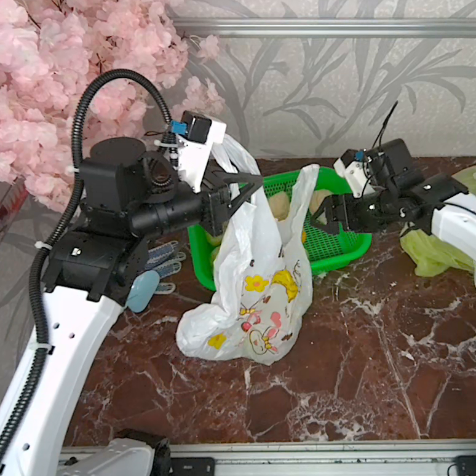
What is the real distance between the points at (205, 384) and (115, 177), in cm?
54.5
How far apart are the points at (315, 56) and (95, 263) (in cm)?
74.8
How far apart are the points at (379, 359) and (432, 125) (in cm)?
62.9
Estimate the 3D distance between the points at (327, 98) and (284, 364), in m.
0.637
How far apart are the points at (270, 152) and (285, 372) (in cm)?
60.8
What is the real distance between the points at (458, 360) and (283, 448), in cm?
37.0
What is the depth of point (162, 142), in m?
0.527
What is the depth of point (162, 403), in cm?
83.6
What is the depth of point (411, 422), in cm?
81.4
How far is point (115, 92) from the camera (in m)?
0.710
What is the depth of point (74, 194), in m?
0.481
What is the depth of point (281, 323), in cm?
80.7
